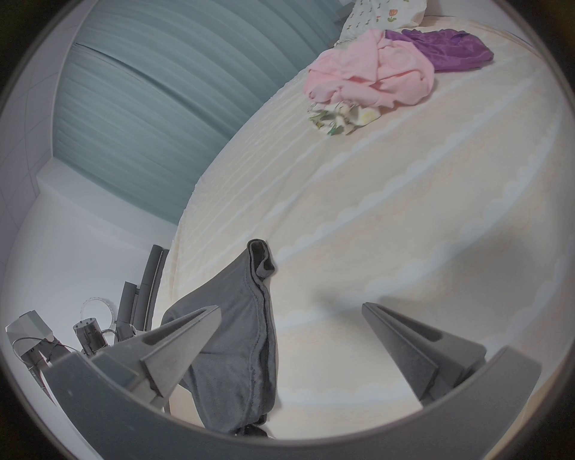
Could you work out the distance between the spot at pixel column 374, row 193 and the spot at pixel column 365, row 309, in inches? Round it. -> Close to 4 inches.
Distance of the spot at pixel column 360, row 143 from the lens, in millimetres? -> Approximately 177 millimetres.
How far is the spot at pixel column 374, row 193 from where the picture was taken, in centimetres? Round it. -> 14 centimetres or so.
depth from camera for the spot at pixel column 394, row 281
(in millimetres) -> Its depth is about 102 millimetres.
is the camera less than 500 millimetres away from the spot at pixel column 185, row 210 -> no
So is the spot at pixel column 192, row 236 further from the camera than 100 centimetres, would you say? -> no
